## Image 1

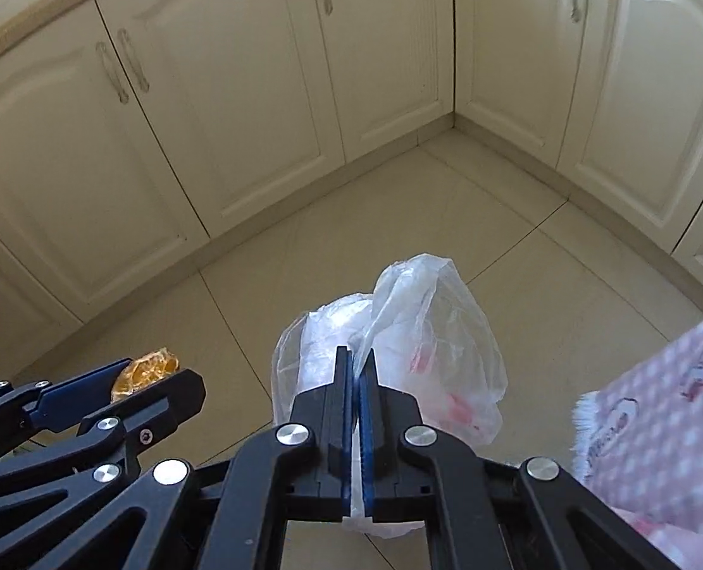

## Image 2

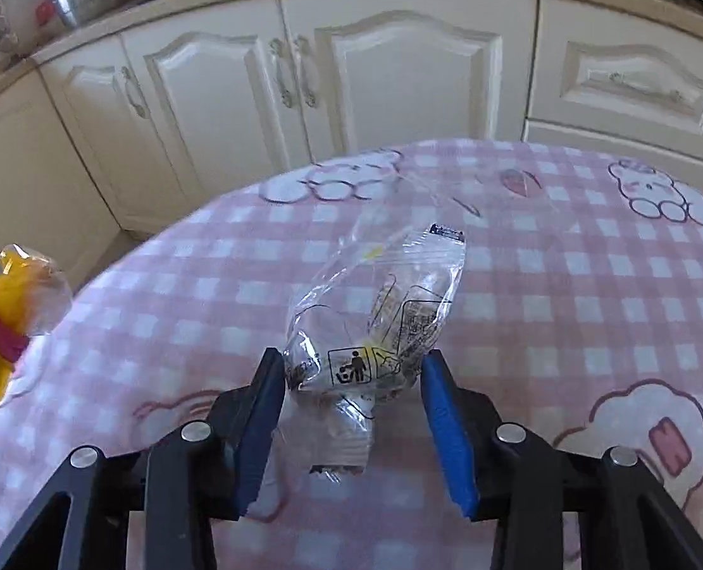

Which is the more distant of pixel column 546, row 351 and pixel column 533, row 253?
Pixel column 533, row 253 is the more distant one.
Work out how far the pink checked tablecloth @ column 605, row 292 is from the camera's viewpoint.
The depth is 14.4 centimetres.
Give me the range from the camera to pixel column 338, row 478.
Estimated at 11.6 centimetres.
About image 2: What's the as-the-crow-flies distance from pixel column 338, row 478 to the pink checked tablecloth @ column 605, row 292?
It's about 13.1 centimetres.
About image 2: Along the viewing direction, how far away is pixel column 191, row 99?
Around 70.8 centimetres.
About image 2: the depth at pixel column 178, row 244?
Roughly 19.1 centimetres.
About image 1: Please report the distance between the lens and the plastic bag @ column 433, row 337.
It's roughly 12.5 centimetres from the lens.
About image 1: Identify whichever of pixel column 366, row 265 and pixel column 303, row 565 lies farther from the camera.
It would be pixel column 366, row 265.
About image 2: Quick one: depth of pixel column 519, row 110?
About 54.9 centimetres from the camera.
